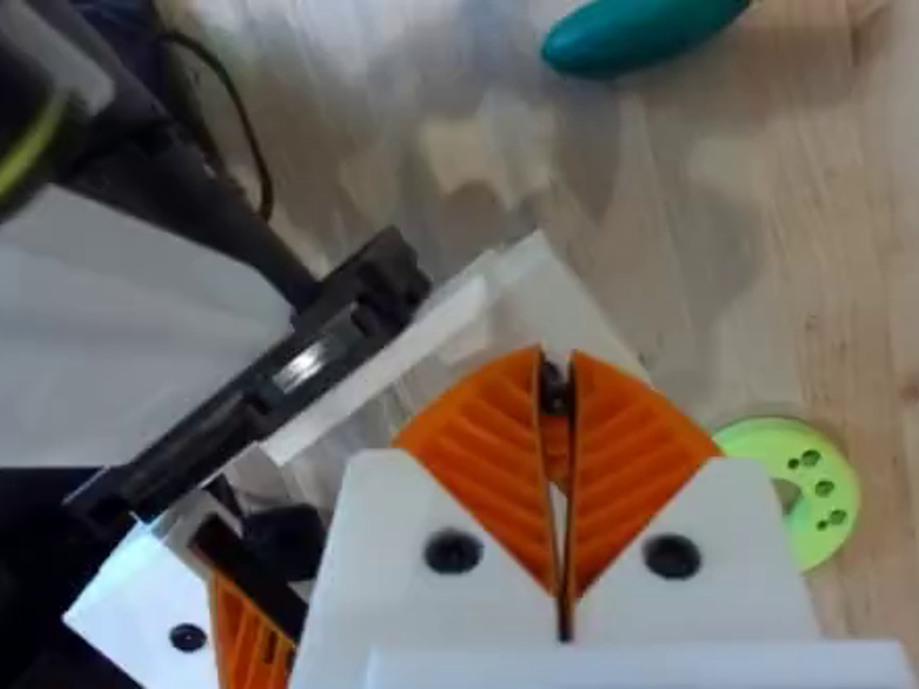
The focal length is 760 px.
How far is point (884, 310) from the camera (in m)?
0.380
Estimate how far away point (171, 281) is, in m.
0.150
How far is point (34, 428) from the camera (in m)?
0.151
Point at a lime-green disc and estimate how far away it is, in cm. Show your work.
Pixel: (778, 443)
Edge pixels: (759, 418), (842, 542)
Span in the image = sqrt((842 - 759)^2 + (542 - 418)^2) = 149 px
Physical span: about 8.3 cm
Distance from the camera = focal length * physical span / span in the image = 760 * 8.3 / 149 = 42.3 cm
